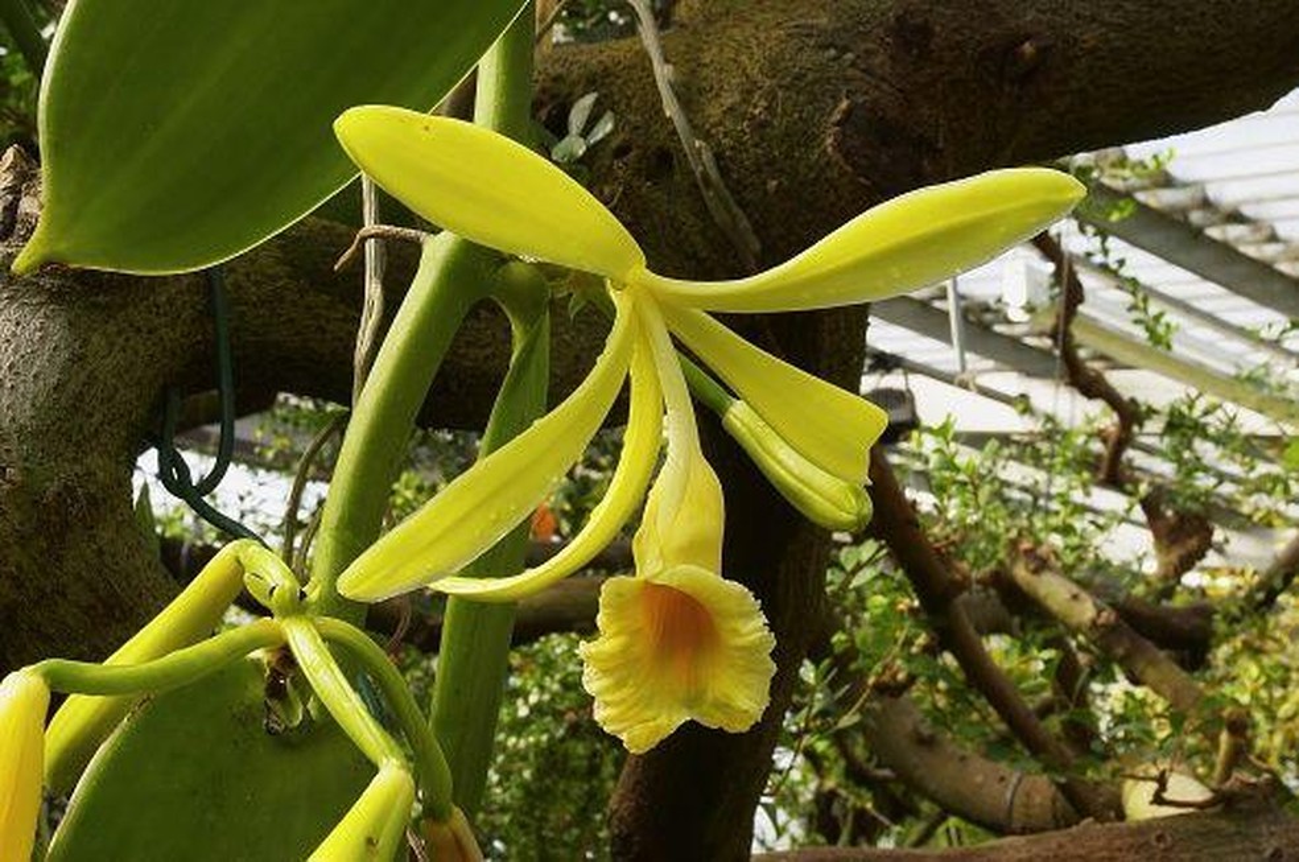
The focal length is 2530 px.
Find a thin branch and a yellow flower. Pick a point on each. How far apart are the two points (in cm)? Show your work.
Thin branch: pixel (968, 638), depth ≈ 114.8 cm
Yellow flower: pixel (647, 312), depth ≈ 44.4 cm
Gap across the image ≈ 18.5 cm
Depth gap = 114.8 − 44.4 = 70.4 cm
Distance = √(gap across the image² + depth gap²) = √(18.5² + 70.4²) = 72.8 cm
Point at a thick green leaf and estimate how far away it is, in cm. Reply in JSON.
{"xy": [210, 782], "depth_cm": 45.3}
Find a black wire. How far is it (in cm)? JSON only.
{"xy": [226, 436], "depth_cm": 59.6}
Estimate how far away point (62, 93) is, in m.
0.416
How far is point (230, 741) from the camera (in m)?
0.457
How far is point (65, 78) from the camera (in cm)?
41.5
